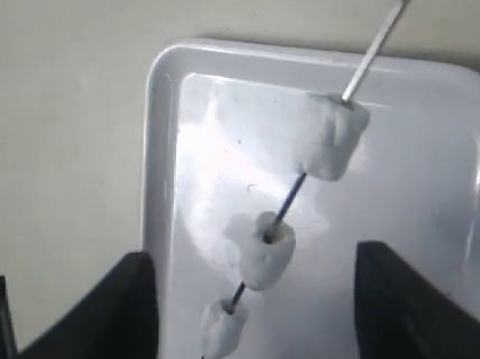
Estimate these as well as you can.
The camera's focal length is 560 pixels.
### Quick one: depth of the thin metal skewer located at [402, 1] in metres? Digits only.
0.215

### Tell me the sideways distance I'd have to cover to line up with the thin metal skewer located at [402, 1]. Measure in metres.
right: 0.059

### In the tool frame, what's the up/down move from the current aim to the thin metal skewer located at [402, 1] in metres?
up: 0.048

